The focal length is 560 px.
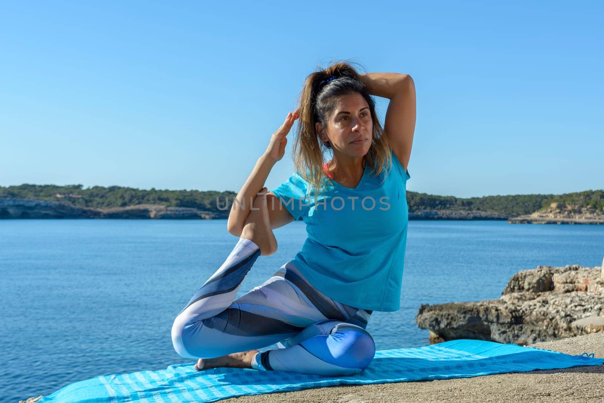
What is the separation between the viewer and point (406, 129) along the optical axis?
139 inches

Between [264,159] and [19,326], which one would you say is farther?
[19,326]

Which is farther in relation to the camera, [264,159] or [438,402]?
[264,159]

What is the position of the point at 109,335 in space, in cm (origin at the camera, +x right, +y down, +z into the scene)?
(-468, 326, 1351)

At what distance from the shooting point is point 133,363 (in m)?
10.6

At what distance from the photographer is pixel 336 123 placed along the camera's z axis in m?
3.30

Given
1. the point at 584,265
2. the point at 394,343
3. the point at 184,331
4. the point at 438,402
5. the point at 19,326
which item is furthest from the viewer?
the point at 584,265

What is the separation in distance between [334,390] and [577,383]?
1.29 m

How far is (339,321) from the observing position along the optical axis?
324cm

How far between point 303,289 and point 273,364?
47 centimetres

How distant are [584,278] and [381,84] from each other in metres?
6.99

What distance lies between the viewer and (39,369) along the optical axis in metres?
10.3

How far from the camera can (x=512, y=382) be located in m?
2.99

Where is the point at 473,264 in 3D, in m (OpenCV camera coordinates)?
(10.21, 3.76, 33.06)

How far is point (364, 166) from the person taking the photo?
3.43 metres

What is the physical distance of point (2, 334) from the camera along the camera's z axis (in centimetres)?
1411

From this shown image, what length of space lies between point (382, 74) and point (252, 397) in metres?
2.10

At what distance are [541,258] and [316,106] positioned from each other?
1612 inches

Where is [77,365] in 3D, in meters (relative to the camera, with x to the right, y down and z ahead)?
(-4.28, 3.12, 10.60)

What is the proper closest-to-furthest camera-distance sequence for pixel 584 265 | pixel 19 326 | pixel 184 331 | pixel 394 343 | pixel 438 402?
pixel 438 402, pixel 184 331, pixel 394 343, pixel 19 326, pixel 584 265

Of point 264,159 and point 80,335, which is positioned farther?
point 80,335

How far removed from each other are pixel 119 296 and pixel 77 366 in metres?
10.1

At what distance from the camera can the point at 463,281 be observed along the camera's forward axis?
24641 millimetres
